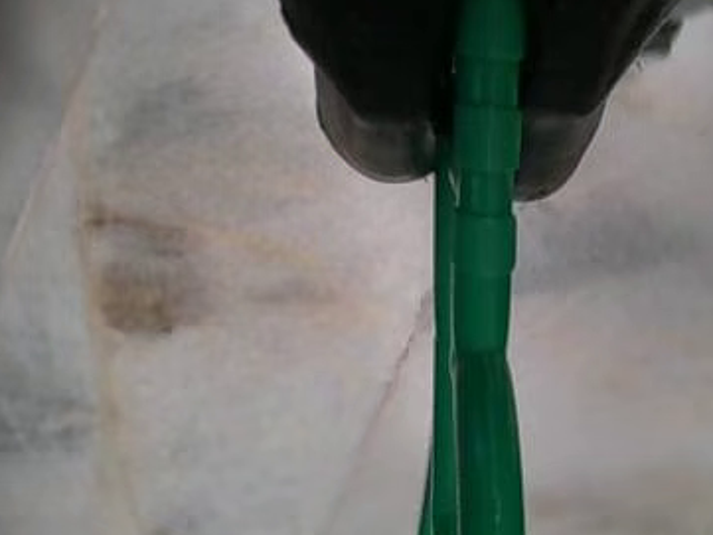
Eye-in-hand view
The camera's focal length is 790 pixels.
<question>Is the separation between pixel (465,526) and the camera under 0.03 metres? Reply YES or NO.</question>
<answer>NO</answer>
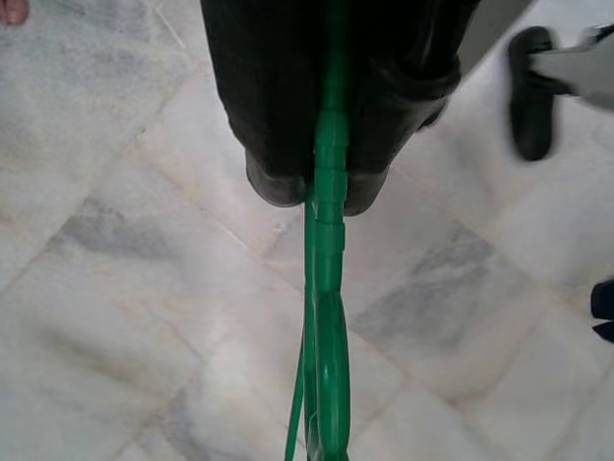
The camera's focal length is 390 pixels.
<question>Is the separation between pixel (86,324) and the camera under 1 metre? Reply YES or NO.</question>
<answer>YES</answer>
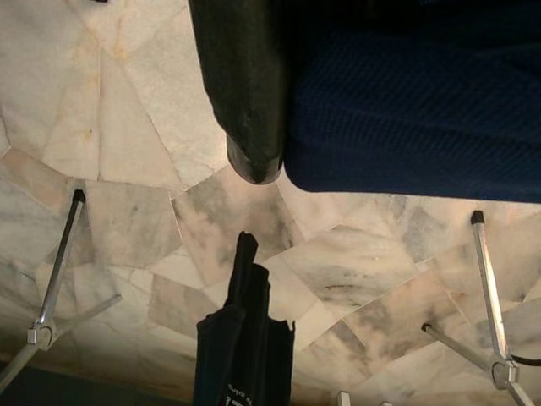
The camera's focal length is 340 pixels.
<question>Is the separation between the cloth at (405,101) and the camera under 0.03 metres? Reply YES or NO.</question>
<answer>NO</answer>
